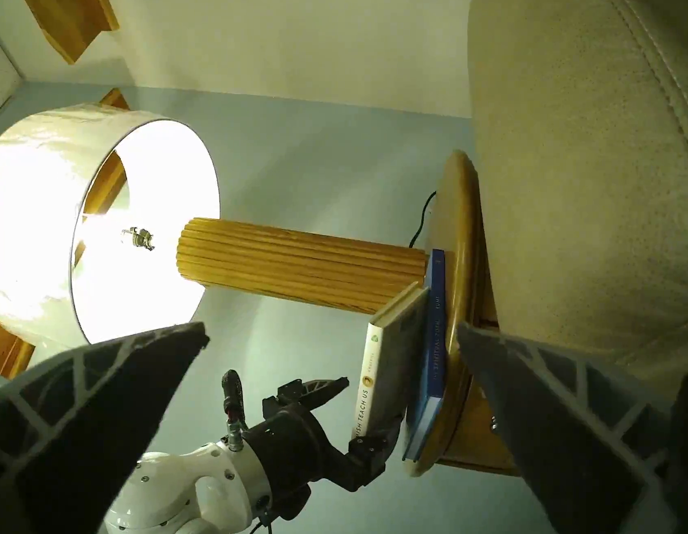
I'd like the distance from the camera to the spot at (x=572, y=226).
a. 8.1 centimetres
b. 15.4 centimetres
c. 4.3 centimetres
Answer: b. 15.4 centimetres
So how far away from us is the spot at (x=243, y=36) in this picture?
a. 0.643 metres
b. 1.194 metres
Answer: b. 1.194 metres
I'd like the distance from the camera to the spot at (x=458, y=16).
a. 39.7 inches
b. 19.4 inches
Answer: a. 39.7 inches
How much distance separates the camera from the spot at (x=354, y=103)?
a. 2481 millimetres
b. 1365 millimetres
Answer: b. 1365 millimetres
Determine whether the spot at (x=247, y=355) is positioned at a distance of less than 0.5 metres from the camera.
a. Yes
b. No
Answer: b. No
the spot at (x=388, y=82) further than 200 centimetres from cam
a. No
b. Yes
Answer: a. No
